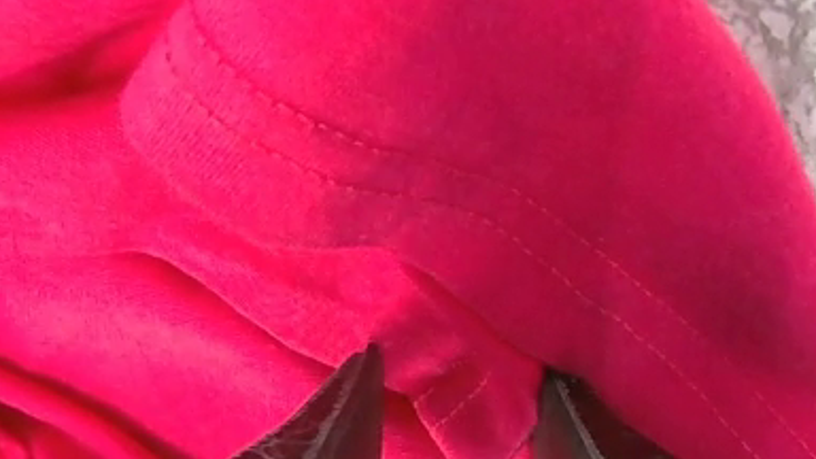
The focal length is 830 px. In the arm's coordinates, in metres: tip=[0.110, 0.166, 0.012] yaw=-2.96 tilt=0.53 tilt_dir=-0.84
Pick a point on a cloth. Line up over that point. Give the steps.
Cloth: at (217, 90)
Spot straight below the gripper: (455, 372)
Offset right in the picture ≈ -0.026 m
Offset up in the picture ≈ 0.055 m
Picture right, in the arm's axes = (cos(yaw), sin(yaw)) = (cos(-2.96), sin(-2.96)) = (-0.984, -0.181)
Picture up, in the arm's axes = (-sin(yaw), cos(yaw)) = (0.181, -0.984)
Move = offset right × picture right + offset up × picture up = -0.026 × (-0.984, -0.181) + 0.055 × (0.181, -0.984) = (0.036, -0.049) m
Goal = tip + move = (0.110, 0.166) + (0.036, -0.049) = (0.146, 0.117) m
Length of the move = √(0.036² + (-0.049)²) = 0.061 m
Lined up before moving (within 0.02 m)? 0.061 ≥ 0.02, so no
